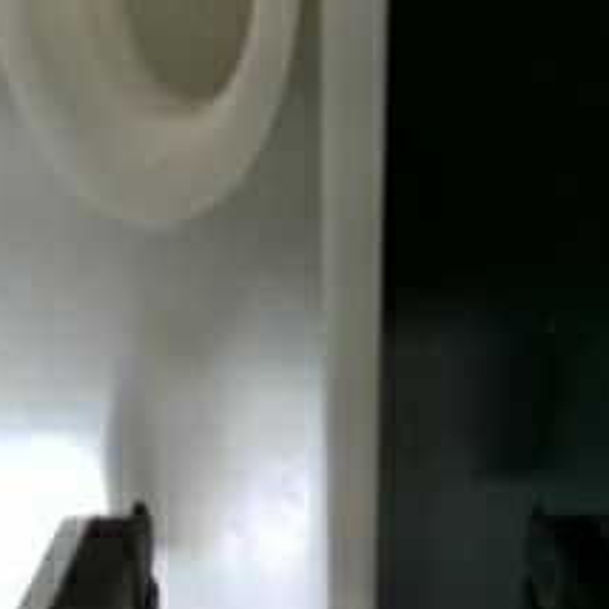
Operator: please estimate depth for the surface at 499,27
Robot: 0.09 metres
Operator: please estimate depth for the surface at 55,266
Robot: 0.10 metres
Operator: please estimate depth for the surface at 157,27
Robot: 0.09 metres
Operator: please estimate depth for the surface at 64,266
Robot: 0.10 metres
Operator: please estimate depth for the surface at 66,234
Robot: 0.10 metres
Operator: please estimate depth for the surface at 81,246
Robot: 0.10 metres
